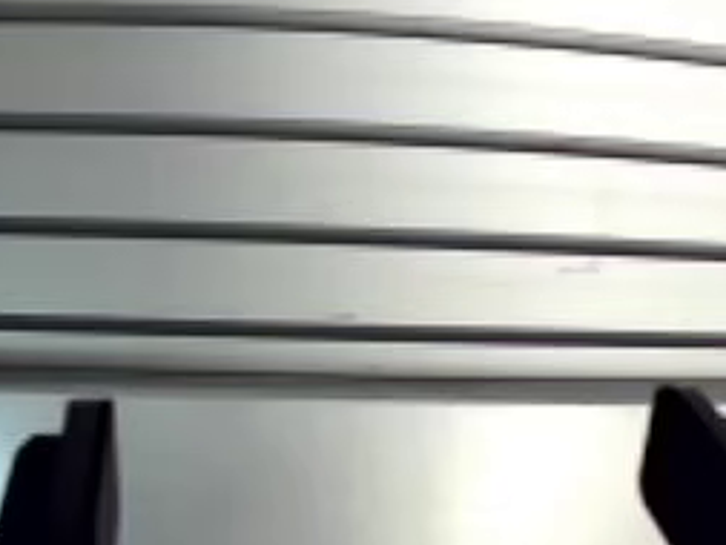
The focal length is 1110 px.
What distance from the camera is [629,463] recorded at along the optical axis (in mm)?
580

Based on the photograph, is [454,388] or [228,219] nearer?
[228,219]

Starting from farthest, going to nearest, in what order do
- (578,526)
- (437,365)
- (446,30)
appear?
1. (578,526)
2. (437,365)
3. (446,30)

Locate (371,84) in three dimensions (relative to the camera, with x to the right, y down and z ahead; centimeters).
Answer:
(0.5, -8.3, 48.5)

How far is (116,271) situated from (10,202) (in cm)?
5.9

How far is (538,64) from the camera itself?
1.614 feet

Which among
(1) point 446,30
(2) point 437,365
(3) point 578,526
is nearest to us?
(1) point 446,30

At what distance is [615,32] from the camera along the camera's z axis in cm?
49.5

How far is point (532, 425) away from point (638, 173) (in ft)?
0.46

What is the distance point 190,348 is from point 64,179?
0.340 feet

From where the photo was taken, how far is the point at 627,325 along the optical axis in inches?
21.86

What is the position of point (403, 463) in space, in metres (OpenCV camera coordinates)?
(0.021, 0.097, 0.559)

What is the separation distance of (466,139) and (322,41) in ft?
0.27

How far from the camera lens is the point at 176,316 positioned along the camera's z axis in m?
0.52

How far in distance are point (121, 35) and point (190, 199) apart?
82 mm

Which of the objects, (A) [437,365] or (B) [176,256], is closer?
(B) [176,256]

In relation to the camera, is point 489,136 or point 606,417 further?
point 606,417

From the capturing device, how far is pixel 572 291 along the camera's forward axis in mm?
542

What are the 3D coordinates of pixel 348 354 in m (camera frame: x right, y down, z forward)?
(-0.007, 0.040, 0.540)

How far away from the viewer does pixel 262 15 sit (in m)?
0.47

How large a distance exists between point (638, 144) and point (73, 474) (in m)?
0.43

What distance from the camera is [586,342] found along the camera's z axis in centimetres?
55.8

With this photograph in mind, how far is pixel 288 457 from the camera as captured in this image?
54.8cm
